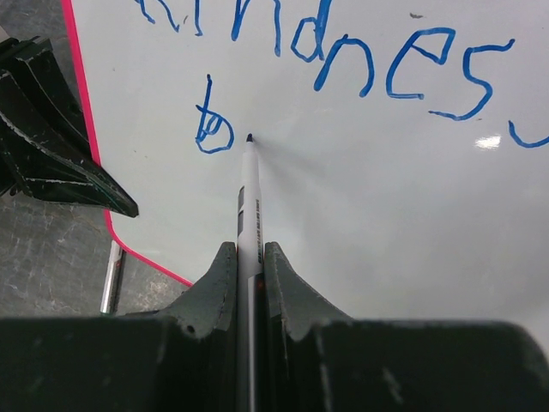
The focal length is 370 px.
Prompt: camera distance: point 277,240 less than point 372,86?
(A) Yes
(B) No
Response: B

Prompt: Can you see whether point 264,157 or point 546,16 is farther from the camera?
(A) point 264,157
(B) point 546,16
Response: A

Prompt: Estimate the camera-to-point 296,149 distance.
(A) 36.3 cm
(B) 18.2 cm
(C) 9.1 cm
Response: B

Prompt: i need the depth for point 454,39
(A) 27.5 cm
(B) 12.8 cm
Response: B

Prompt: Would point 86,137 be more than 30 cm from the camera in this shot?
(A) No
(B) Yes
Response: A

